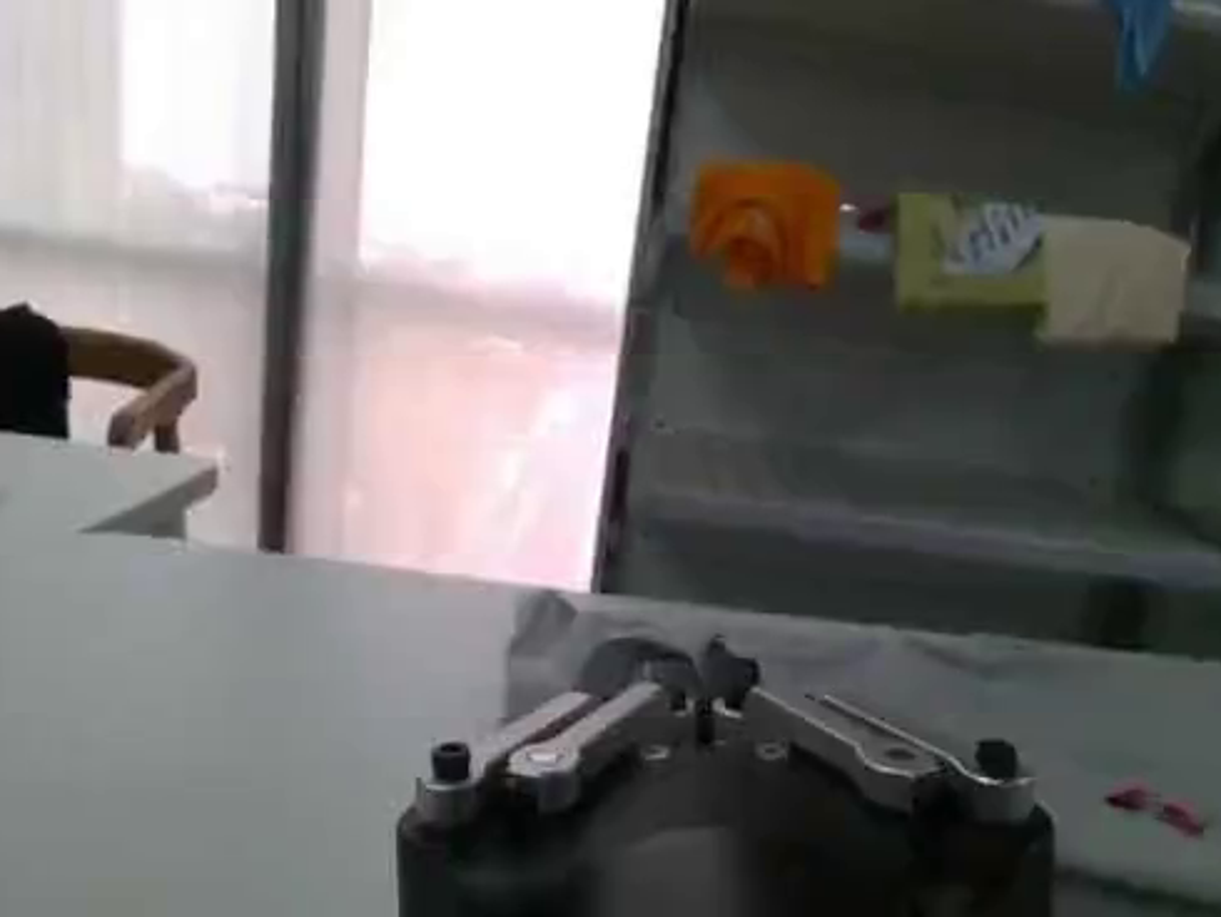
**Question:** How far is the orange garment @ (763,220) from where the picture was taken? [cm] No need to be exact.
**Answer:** That's 98 cm.

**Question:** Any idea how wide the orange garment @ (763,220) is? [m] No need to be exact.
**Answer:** About 0.18 m, judging by the image.

